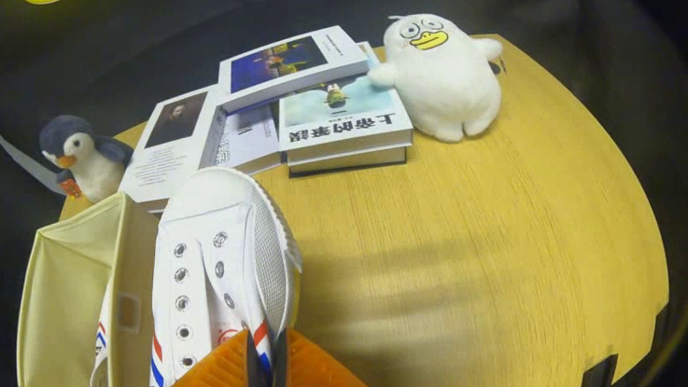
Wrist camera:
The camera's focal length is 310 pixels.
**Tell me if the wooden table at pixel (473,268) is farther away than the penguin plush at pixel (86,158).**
no

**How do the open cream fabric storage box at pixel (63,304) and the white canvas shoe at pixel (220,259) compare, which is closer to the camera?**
the white canvas shoe

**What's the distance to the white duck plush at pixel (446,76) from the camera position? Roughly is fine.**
34 centimetres

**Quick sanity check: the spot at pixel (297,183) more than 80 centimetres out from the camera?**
no

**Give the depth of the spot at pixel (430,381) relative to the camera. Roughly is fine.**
26 centimetres

